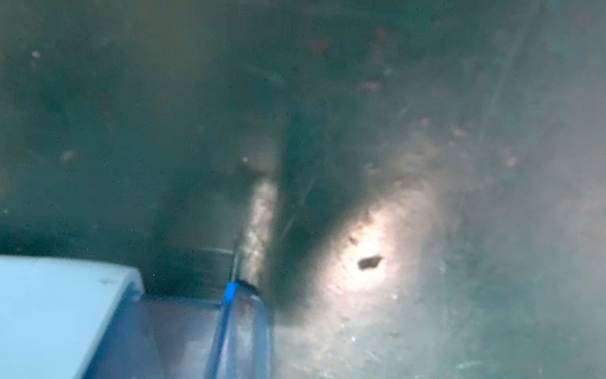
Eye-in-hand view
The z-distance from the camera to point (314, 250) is 9.5 cm.
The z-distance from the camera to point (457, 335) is 10.5 cm.
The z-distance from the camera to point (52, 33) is 7.4 cm.
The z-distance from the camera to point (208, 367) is 8.5 cm.
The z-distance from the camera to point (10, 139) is 8.4 cm.
